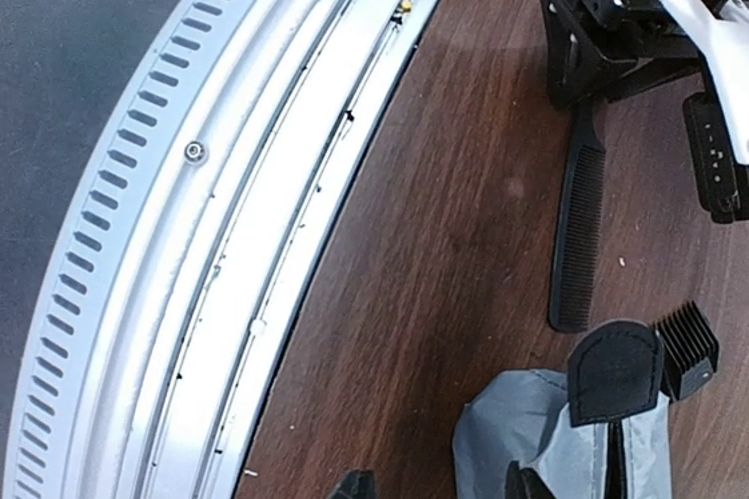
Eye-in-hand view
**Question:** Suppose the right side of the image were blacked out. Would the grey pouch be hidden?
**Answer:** yes

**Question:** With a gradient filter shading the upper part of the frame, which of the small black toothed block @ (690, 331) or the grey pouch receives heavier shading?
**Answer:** the small black toothed block

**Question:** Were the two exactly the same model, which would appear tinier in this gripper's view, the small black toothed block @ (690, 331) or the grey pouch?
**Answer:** the small black toothed block

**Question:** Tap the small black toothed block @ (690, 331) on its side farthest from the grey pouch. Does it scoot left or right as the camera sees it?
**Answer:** left

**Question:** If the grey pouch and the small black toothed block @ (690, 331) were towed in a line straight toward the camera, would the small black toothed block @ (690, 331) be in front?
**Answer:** no

